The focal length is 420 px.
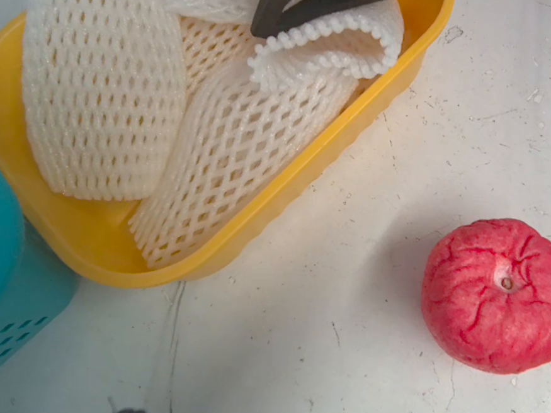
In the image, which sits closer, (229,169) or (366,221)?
(229,169)

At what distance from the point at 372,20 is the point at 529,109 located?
5.26 inches

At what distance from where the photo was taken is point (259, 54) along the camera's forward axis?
20.9 centimetres

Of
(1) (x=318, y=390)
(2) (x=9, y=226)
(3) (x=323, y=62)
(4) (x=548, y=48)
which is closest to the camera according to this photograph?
(2) (x=9, y=226)

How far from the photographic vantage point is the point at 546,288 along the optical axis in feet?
0.550

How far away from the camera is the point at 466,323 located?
0.171 metres

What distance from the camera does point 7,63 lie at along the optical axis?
25.4cm

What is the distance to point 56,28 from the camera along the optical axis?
0.711 ft

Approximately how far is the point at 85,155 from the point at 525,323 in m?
0.214

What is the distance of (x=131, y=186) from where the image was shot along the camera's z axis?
23.4 cm

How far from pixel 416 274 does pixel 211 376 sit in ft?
0.411

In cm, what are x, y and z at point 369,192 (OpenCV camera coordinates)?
(6.0, -0.8, 25.7)

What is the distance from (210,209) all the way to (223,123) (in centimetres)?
3.9

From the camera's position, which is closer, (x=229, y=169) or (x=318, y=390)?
(x=229, y=169)

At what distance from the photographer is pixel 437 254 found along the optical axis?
0.191m

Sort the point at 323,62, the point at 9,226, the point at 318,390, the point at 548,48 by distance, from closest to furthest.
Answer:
the point at 9,226 → the point at 323,62 → the point at 318,390 → the point at 548,48

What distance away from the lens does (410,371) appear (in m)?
0.225

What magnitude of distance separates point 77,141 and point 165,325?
0.339 ft

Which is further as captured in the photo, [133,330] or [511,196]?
[133,330]

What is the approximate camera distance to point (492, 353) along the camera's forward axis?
167 millimetres

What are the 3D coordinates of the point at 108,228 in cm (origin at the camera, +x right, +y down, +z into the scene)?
(-8.3, 1.1, 24.5)

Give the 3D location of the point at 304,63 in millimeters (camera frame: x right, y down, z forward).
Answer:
(15, -65, 205)

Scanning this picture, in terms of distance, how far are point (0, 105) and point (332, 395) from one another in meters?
0.222
